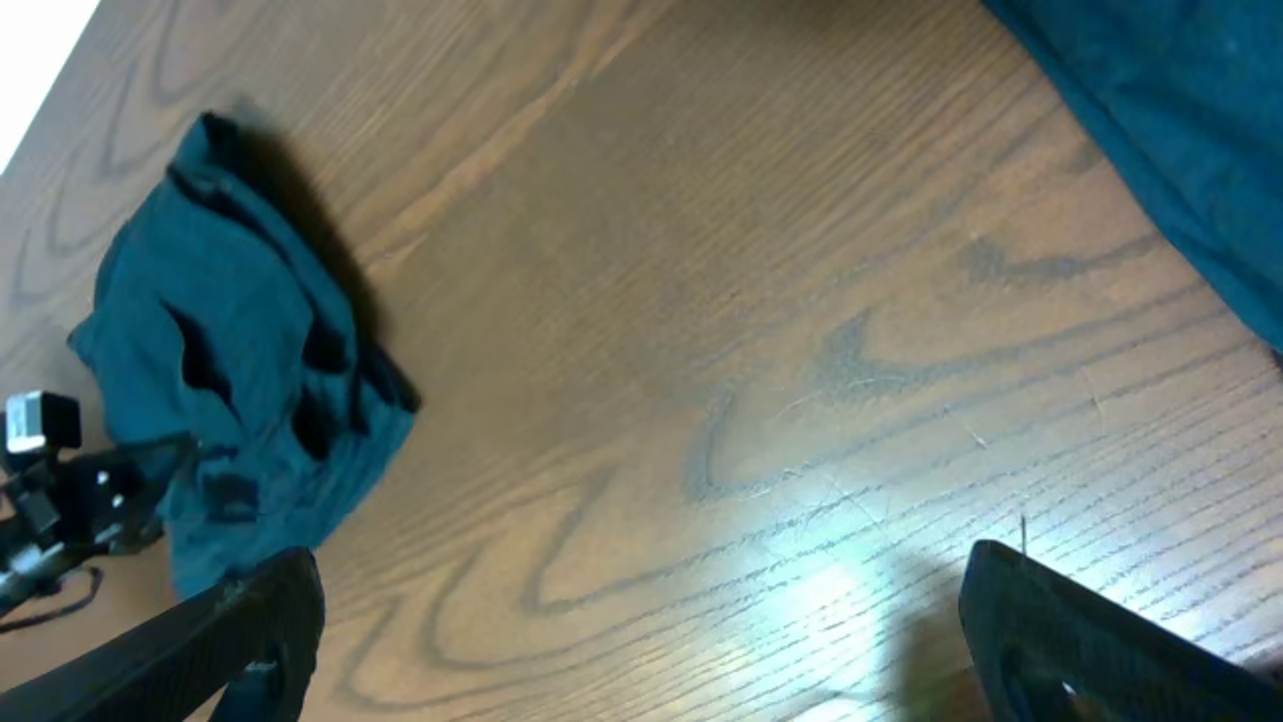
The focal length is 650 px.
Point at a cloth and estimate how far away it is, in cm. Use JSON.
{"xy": [233, 362], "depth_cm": 44.1}
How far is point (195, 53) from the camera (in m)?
0.47
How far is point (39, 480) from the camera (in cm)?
44.4
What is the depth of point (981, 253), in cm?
27.8
